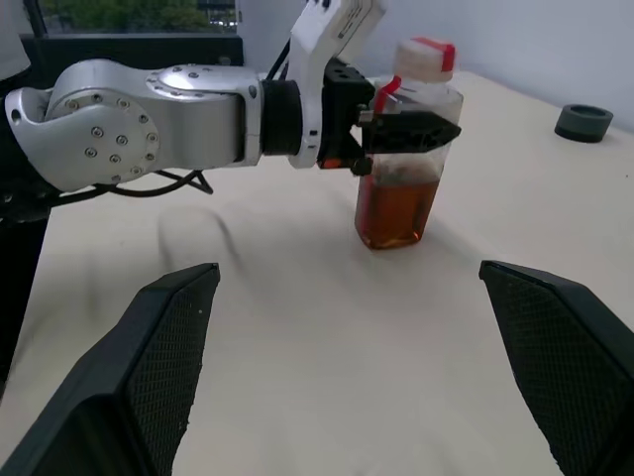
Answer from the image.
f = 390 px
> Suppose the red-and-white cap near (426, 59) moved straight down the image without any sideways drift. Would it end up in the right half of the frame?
yes
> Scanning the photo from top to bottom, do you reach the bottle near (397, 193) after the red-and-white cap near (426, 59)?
yes
